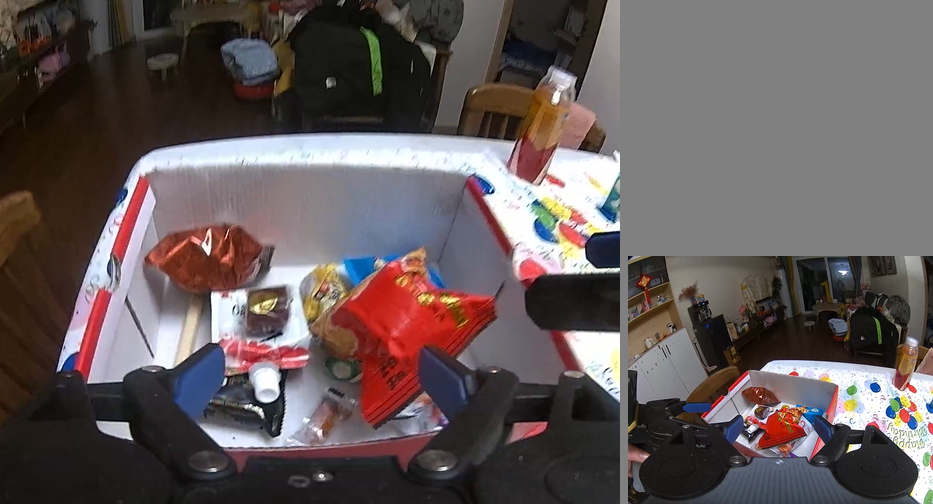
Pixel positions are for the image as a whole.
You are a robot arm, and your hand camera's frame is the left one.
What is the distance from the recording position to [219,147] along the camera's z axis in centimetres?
52.7

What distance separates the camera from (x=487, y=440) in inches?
2.51

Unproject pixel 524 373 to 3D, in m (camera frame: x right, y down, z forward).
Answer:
(0.147, 0.083, 0.228)

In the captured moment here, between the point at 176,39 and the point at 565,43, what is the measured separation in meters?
3.907

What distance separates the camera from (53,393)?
0.076 meters

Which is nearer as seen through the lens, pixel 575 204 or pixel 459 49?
pixel 575 204

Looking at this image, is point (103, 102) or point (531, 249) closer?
point (531, 249)

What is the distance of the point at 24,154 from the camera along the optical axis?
191.1cm

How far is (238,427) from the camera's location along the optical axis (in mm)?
251

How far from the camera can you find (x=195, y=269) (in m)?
0.285

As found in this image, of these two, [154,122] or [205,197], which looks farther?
[154,122]

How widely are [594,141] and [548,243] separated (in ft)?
2.239

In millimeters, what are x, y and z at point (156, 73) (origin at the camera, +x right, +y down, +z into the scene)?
(-1269, -1473, 2774)

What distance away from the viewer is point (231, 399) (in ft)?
0.788

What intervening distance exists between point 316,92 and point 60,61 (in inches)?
104.01

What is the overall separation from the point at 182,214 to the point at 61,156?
83.98 inches

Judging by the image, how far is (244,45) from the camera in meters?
2.275
